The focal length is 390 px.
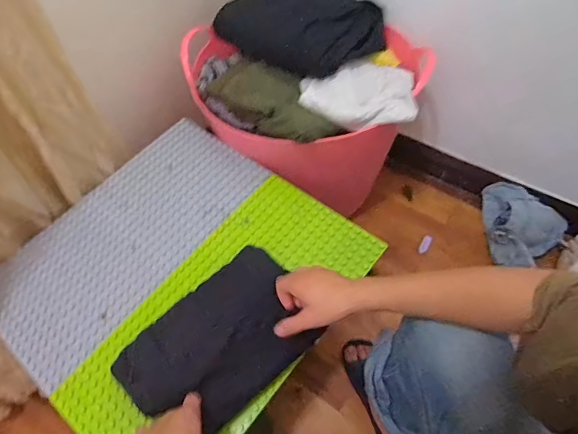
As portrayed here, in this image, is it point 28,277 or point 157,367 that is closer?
point 157,367

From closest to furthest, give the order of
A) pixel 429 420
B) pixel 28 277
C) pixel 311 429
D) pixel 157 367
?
1. pixel 429 420
2. pixel 157 367
3. pixel 28 277
4. pixel 311 429

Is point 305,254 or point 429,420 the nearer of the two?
point 429,420

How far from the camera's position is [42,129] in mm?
613

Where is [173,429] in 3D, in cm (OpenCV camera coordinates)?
(-12.5, 23.2, 41.9)

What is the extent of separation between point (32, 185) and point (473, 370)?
71.1cm

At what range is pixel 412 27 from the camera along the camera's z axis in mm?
948

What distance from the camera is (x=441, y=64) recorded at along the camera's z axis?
93.5cm

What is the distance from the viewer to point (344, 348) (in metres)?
0.841

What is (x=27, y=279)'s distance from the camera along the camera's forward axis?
649 mm

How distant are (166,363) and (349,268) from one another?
0.308 m

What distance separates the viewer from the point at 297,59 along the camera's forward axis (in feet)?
2.657

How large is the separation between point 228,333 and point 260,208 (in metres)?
0.238

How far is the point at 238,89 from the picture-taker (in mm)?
753

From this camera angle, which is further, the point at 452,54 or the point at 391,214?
the point at 391,214

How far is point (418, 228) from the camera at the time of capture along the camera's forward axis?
1018 mm

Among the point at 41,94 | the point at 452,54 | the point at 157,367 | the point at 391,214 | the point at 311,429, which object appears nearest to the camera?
the point at 157,367

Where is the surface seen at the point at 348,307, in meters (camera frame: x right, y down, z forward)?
(0.073, 0.110, 0.479)

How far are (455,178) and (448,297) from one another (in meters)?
0.689

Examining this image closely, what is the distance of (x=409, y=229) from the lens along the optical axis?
101.9 cm

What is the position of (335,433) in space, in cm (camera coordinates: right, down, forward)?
(9.5, 43.8, 78.6)

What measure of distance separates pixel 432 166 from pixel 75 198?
2.774 feet

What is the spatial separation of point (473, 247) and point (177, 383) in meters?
0.776
